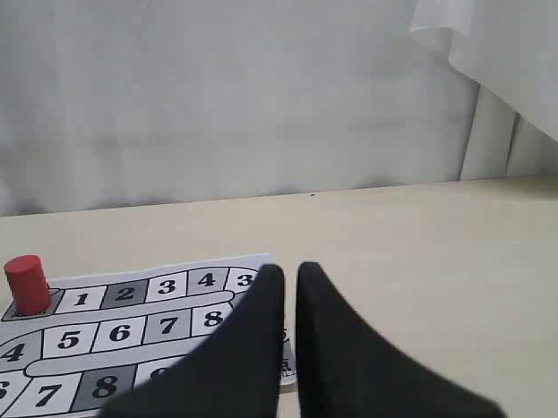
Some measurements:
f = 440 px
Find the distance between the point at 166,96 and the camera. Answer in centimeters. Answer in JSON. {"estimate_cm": 65.1}
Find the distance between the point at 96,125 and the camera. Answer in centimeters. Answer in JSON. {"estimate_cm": 66.0}
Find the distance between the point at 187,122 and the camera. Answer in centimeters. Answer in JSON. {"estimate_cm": 67.3}
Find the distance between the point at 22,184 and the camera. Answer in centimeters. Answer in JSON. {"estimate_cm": 68.7}
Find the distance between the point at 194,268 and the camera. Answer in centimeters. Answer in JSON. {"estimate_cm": 54.4}
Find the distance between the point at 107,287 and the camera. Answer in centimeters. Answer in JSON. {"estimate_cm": 51.5}
